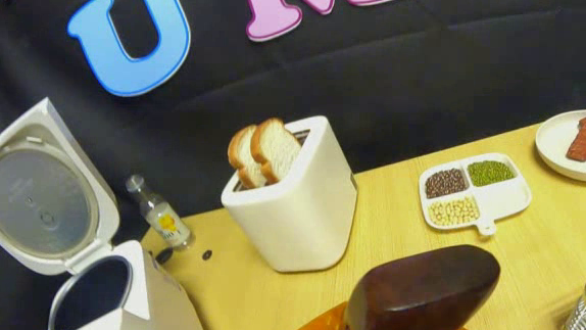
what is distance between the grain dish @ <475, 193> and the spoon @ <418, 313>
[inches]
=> 17
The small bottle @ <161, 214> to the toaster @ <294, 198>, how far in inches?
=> 14
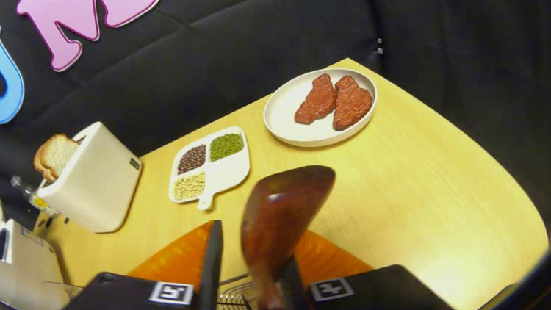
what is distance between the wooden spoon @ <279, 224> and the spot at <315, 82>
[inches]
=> 17
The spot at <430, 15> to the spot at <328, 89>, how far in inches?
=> 19
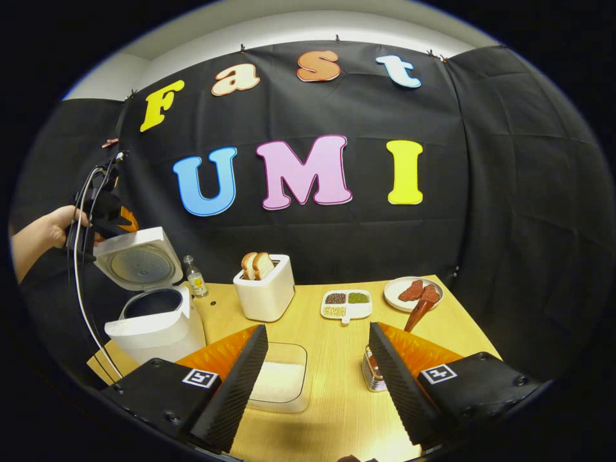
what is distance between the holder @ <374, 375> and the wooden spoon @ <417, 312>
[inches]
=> 6
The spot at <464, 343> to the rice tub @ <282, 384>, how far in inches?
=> 18
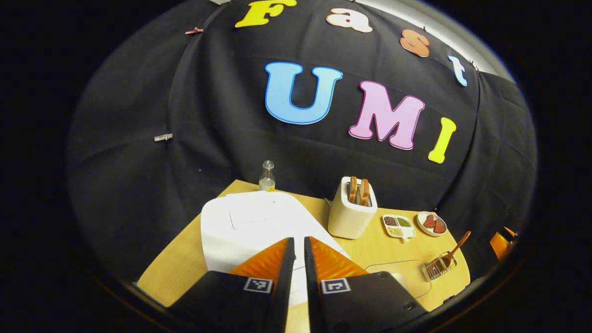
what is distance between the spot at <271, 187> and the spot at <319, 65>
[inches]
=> 24
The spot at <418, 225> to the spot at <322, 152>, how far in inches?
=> 24
